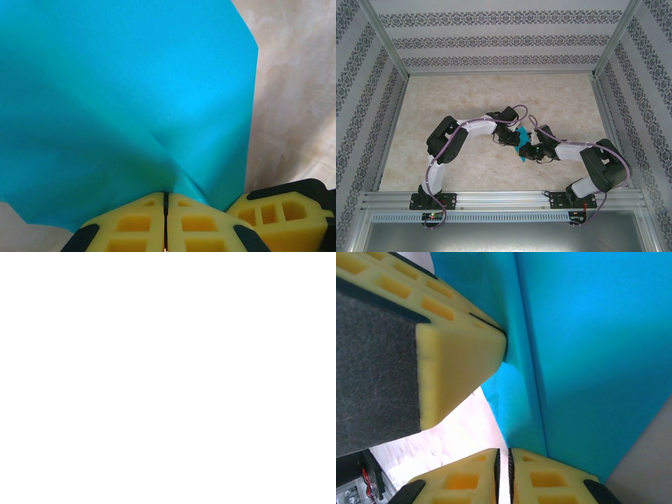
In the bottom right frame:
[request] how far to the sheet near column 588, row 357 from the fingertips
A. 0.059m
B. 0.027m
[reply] A
